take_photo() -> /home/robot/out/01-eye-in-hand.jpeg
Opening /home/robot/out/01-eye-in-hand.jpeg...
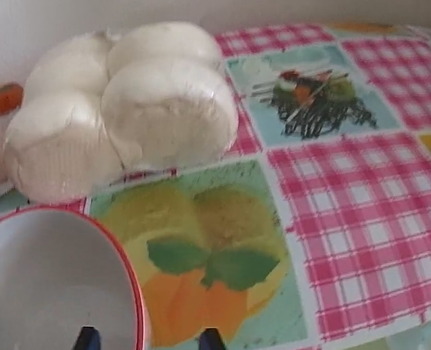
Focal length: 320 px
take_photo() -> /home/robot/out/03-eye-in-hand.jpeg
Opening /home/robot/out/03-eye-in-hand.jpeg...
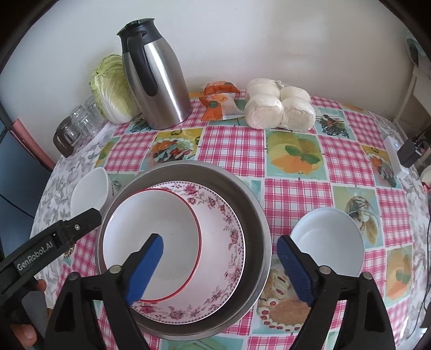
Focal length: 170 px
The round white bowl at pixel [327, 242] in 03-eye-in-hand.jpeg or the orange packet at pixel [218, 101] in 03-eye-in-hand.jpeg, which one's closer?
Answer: The round white bowl.
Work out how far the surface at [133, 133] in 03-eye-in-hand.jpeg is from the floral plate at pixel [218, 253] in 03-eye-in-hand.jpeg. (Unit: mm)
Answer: 382 mm.
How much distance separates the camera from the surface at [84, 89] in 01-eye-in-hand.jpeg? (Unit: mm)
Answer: 175 mm.
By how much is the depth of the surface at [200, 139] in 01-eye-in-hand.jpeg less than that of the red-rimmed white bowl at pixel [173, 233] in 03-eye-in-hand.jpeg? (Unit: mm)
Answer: 29 mm.
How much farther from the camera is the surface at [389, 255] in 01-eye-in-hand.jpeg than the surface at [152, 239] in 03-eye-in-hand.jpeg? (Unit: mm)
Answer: 59 mm.
